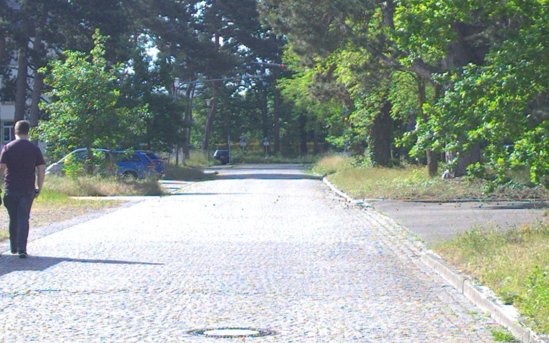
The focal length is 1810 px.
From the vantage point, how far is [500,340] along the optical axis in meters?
14.6

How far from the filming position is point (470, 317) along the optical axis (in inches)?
658

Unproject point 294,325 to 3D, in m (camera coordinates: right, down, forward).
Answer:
(0.17, 1.32, 15.58)

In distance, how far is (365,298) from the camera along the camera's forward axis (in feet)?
60.7

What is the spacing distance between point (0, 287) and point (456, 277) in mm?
5858

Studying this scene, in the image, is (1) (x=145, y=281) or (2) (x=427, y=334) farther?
(1) (x=145, y=281)

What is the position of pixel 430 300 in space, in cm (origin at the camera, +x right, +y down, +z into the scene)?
(159, 131, 1849)

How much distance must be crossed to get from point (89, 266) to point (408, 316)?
6.61m

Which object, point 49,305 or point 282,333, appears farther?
point 49,305

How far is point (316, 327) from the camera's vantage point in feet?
50.6

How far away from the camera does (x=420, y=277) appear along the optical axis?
21780mm

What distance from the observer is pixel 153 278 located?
2019 centimetres

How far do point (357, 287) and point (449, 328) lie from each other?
165 inches

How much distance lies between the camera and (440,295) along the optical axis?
1925 centimetres

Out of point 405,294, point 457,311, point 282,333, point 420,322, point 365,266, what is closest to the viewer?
point 282,333

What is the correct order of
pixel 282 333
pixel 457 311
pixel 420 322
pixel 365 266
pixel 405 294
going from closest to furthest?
pixel 282 333 → pixel 420 322 → pixel 457 311 → pixel 405 294 → pixel 365 266

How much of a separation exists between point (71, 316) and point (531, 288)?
4.28 metres

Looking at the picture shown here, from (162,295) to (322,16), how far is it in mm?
27072

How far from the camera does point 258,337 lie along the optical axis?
47.7 ft

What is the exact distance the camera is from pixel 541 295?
16.0 m

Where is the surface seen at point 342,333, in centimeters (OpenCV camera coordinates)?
(56, 133, 1497)

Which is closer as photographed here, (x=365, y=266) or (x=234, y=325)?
(x=234, y=325)

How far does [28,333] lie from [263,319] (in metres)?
2.36
